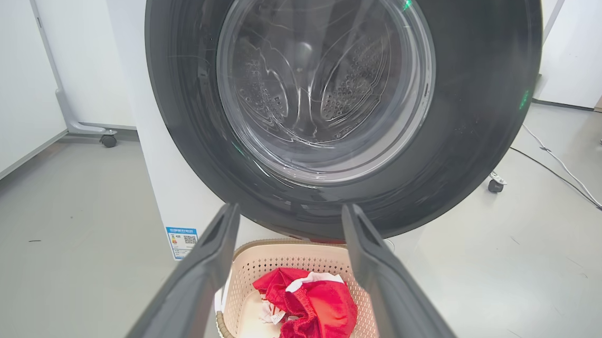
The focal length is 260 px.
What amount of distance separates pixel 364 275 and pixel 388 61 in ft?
1.255

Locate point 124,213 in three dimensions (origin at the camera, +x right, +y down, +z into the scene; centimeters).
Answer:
(-53.1, 13.7, 75.4)

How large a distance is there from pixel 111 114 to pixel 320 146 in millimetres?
957

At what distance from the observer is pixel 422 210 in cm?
35.7

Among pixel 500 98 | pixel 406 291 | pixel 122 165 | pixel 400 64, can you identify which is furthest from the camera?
pixel 122 165

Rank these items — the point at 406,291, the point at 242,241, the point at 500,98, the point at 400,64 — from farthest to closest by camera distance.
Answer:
the point at 242,241
the point at 400,64
the point at 500,98
the point at 406,291

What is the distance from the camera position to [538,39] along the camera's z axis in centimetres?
22.6

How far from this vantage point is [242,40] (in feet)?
1.237

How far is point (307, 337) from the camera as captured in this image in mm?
433

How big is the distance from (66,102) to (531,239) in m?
1.752

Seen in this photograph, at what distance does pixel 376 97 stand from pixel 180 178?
14.84 inches

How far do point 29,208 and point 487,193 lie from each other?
1619 mm

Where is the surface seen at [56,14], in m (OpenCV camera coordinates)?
(-0.824, -0.525, 0.807)

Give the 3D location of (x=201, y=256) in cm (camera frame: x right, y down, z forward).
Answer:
(-2.9, 2.6, 7.5)

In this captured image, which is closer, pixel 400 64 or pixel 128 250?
pixel 400 64

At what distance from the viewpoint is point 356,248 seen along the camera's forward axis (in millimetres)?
80

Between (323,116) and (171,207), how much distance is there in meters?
0.349

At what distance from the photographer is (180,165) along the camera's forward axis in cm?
45.9

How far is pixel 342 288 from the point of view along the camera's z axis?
471 mm

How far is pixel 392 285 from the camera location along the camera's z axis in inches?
2.53

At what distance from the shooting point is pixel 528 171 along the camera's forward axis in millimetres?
1265

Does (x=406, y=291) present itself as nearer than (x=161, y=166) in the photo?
Yes

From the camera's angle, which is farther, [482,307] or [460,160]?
[482,307]
